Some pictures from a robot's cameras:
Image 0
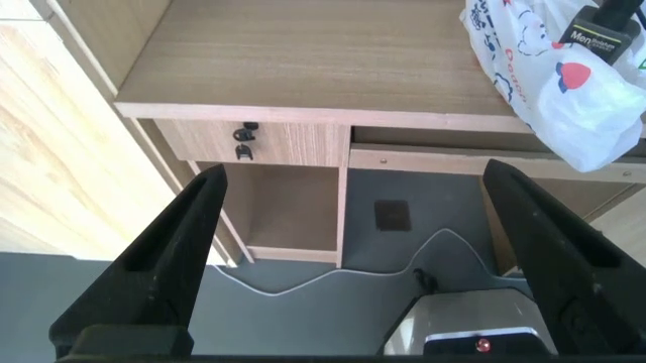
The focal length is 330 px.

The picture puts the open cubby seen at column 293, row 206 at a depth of 39.2 in.
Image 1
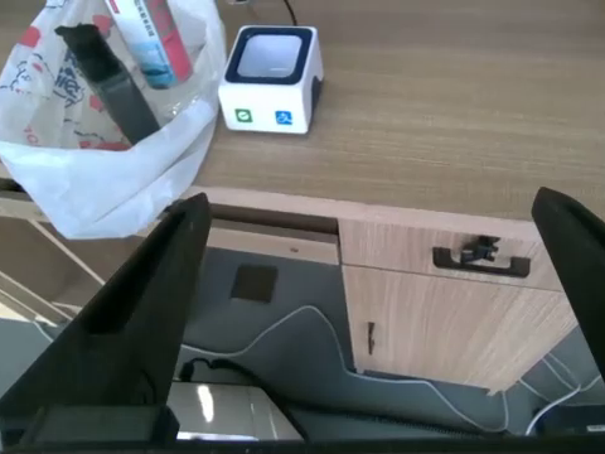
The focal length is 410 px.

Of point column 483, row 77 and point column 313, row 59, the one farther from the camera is point column 483, row 77.
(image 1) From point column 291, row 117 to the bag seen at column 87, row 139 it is 8.5 in.
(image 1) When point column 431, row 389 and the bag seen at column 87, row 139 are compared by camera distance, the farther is point column 431, row 389.
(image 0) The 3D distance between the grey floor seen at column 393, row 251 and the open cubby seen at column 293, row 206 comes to 13.6 in.
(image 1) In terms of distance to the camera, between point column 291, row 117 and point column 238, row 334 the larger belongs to point column 238, row 334.
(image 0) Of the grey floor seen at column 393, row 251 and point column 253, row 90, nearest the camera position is point column 253, row 90.
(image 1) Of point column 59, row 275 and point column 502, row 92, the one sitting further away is point column 59, row 275.
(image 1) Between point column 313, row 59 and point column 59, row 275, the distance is 37.8 in.
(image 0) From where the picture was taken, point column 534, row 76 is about 13.8 in away.
